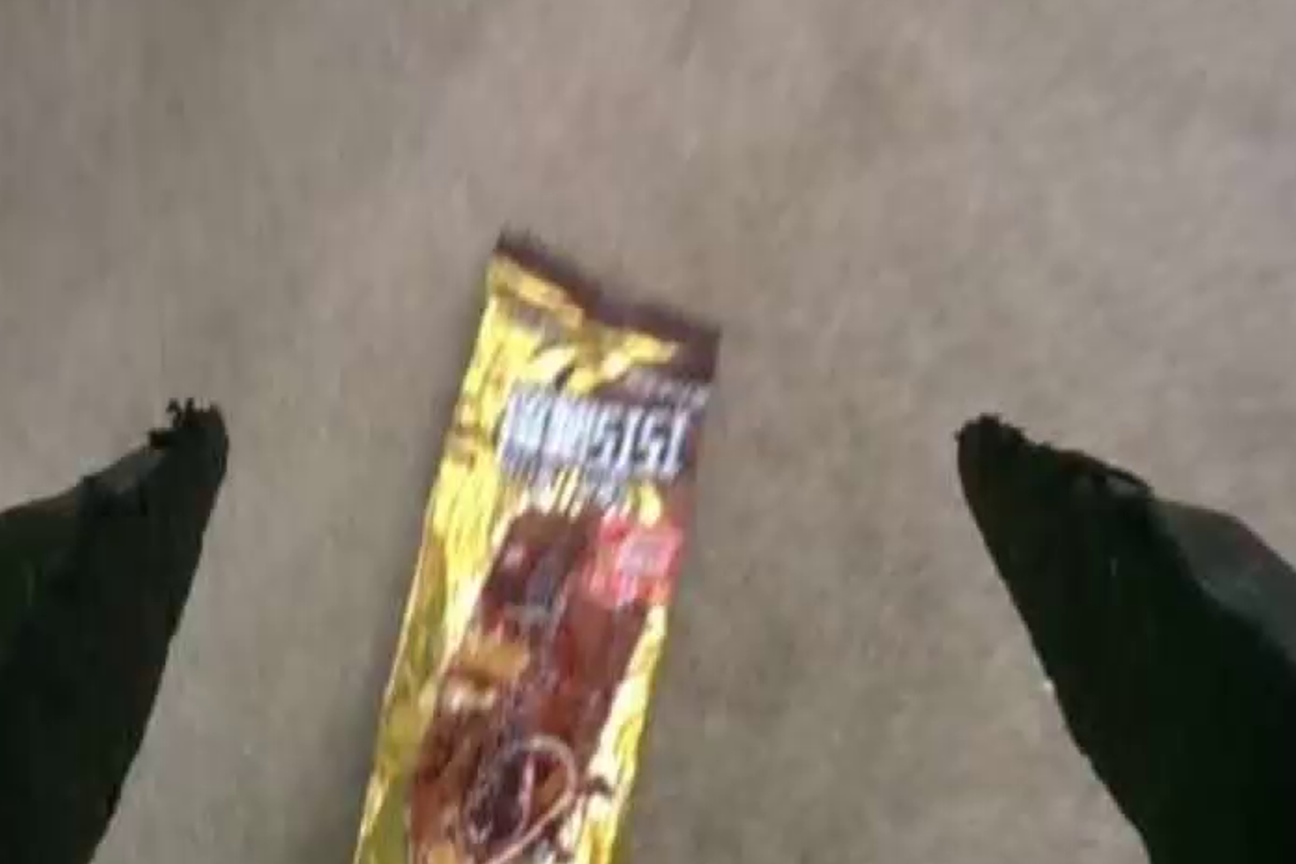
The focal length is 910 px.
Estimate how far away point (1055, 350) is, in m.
0.305
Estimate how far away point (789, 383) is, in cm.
29.1
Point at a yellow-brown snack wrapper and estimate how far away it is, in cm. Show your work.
Position in the image: (543, 666)
Opposite edges: (399, 627), (653, 685)
Apparent size = √((653 - 399)² + (685 - 627)²) = 261 px
True size ≈ 7.0 cm
Distance = focal length × true size / apparent size = 910 × 7.0 / 261 = 24.4 cm
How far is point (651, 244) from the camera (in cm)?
30.2
